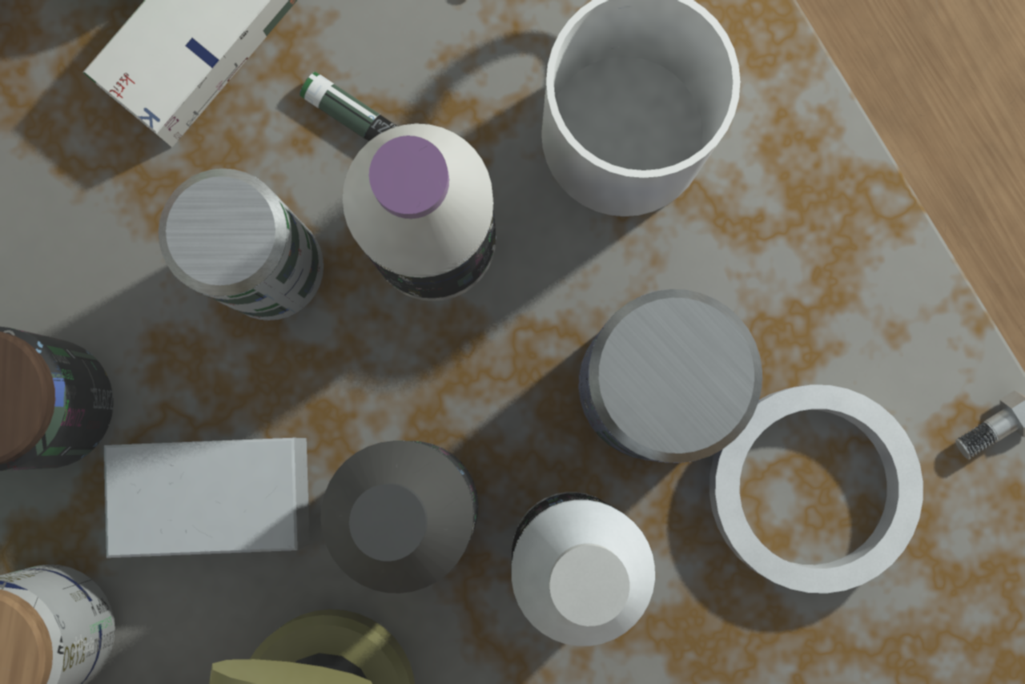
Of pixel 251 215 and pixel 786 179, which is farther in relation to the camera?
pixel 786 179

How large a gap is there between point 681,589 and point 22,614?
1.012 ft

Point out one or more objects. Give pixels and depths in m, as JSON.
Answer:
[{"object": "can", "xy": [239, 245], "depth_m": 0.642}]

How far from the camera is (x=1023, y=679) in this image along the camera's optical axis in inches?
30.02

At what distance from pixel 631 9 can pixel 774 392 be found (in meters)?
0.202

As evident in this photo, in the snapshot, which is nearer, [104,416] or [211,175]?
[211,175]

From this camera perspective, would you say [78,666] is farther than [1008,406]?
No

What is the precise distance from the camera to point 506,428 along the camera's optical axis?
0.771m

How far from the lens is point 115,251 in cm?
77.6

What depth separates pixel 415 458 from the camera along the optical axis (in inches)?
25.61

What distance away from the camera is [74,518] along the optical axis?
0.768m

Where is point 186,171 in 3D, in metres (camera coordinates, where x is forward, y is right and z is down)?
(0.779, -0.162, -0.085)

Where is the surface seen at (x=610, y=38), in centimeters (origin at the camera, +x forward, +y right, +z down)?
(73.8, 4.6, -14.3)

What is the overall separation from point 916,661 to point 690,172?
0.268m

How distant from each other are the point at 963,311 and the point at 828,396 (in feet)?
0.287

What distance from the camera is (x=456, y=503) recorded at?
65.0cm

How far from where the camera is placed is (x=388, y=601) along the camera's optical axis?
76.5 centimetres

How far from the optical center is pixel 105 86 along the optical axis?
0.746 m
